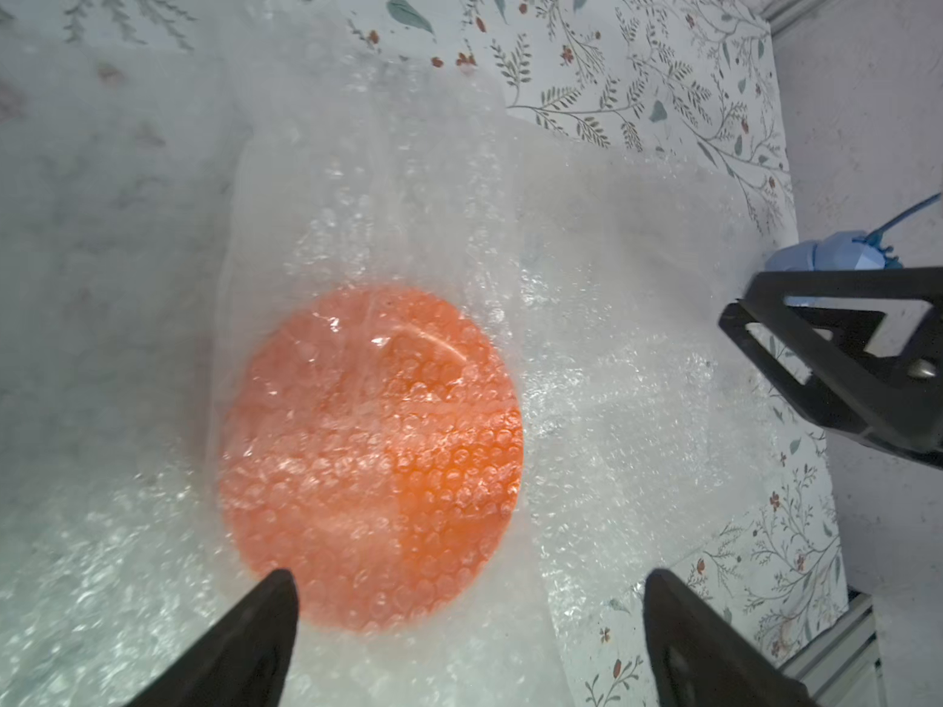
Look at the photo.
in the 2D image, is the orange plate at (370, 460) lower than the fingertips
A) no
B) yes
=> A)
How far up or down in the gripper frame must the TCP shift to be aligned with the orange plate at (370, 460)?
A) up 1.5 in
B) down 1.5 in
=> B)
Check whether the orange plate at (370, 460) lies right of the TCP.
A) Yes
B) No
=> B)
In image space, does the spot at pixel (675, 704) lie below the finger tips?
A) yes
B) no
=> A)
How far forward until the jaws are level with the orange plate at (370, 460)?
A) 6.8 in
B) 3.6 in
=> B)
